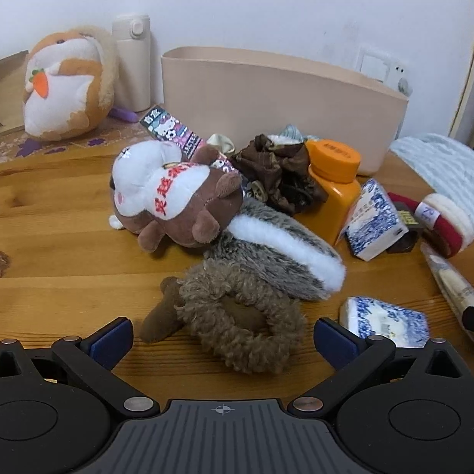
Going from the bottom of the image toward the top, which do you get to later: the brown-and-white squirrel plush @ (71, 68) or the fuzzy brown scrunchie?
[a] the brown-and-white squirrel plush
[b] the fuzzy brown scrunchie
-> a
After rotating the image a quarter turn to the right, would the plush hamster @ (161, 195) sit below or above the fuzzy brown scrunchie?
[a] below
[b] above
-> b
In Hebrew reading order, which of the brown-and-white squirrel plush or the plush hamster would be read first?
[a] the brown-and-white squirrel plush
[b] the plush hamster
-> b
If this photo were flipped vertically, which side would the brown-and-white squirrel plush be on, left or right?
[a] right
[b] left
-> b
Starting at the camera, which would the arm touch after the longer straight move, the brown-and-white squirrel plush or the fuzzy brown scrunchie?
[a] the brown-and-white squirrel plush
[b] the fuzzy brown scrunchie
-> a
